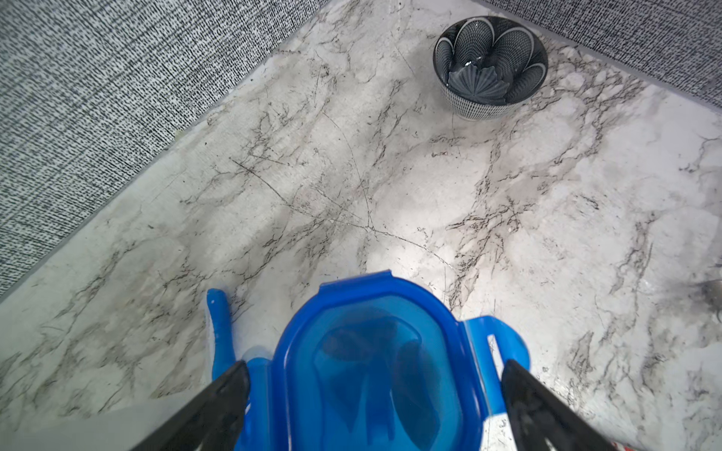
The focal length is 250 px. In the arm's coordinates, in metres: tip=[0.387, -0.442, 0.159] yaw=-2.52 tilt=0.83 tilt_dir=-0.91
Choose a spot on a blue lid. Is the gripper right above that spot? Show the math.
Blue lid: pixel (384, 403)
Going straight down, the gripper lands at: (370, 366)
Offset right in the picture ≈ 0.006 m
Offset up in the picture ≈ -0.013 m
Picture right, in the arm's axes = (cos(yaw), sin(yaw)) = (cos(-2.52), sin(-2.52)) = (-0.813, -0.582)
Picture up, in the arm's axes = (-sin(yaw), cos(yaw)) = (0.582, -0.813)
Move = offset right × picture right + offset up × picture up = 0.006 × (-0.813, -0.582) + (-0.013) × (0.582, -0.813) = (-0.012, 0.007) m
New position = tip + move = (0.387, -0.442) + (-0.012, 0.007) = (0.375, -0.435) m
Distance to move = √((-0.012)² + 0.007²) = 0.014 m
Lined up (within 0.02 m)? 0.014 < 0.02, so yes
